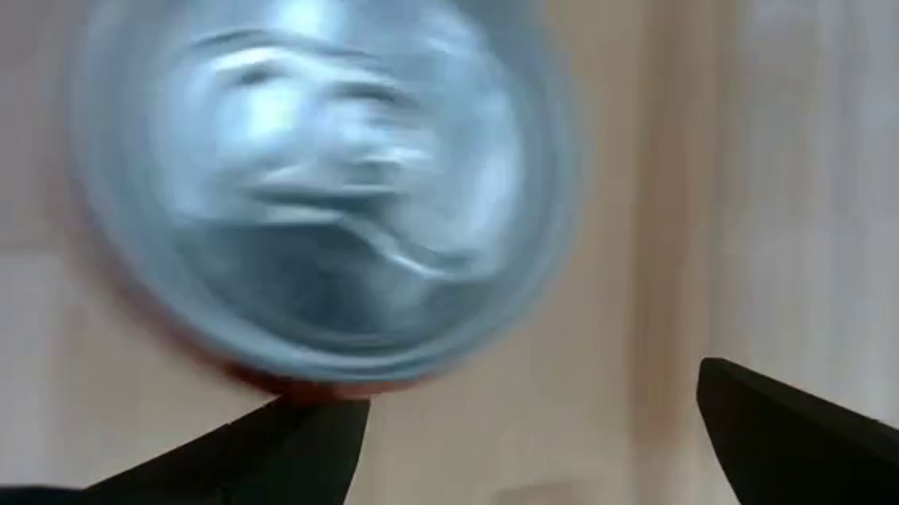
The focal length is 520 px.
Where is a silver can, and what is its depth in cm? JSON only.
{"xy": [324, 148], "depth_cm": 16.9}
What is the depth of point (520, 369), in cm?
20.5
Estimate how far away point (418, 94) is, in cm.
18.3
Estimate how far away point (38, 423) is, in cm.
14.3
